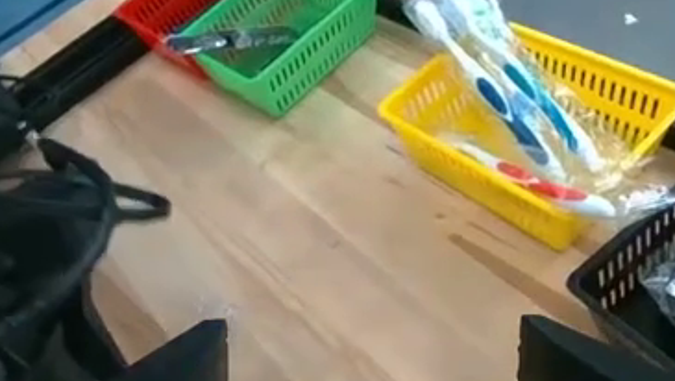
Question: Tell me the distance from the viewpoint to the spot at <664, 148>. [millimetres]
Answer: 395

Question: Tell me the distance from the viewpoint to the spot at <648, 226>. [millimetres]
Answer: 308

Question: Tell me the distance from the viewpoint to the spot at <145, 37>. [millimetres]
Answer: 584

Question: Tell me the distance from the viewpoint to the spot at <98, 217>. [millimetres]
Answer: 275

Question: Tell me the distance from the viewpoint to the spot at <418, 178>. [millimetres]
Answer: 432

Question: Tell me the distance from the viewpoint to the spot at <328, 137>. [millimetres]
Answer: 482

